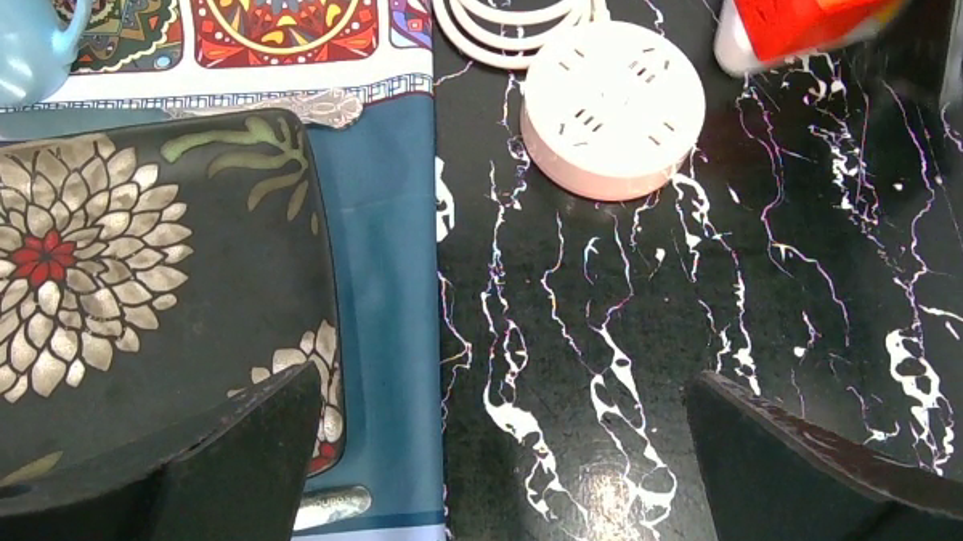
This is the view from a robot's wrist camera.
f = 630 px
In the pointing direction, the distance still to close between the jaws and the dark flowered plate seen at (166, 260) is 13.6 centimetres.
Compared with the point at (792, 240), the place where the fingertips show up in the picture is lower.
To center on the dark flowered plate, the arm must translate left.
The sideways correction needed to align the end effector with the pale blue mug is 25.2 centimetres left.
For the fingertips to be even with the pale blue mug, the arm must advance 22.7 centimetres.
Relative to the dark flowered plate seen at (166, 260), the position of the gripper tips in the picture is lower.
